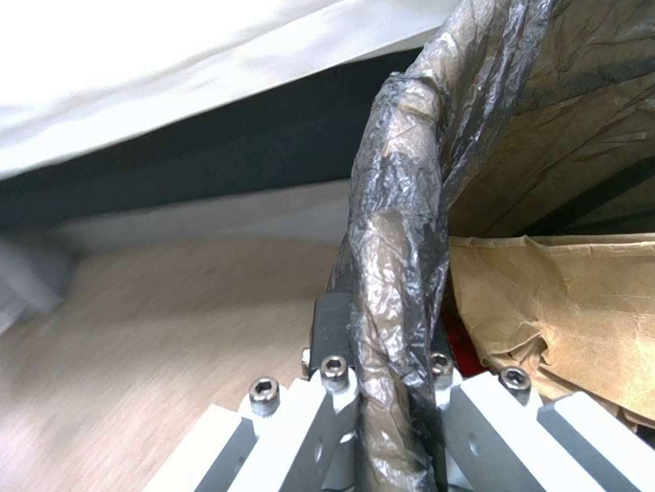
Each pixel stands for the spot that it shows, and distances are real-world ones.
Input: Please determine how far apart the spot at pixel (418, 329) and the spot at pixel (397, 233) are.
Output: 22 mm
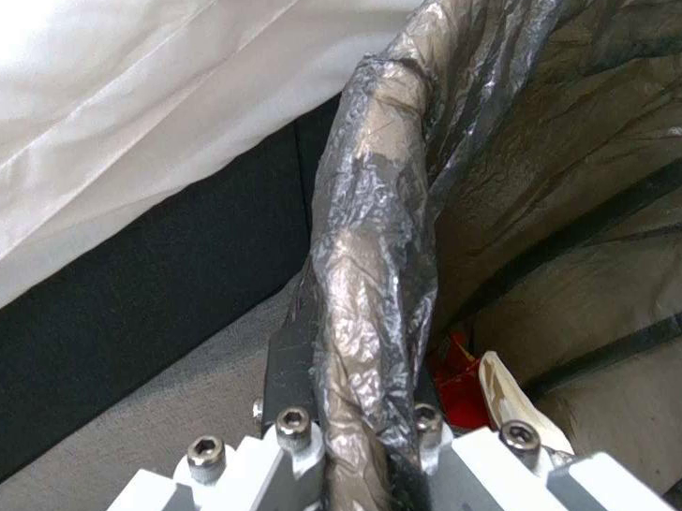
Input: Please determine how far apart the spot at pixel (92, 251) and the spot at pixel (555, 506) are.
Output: 324 mm
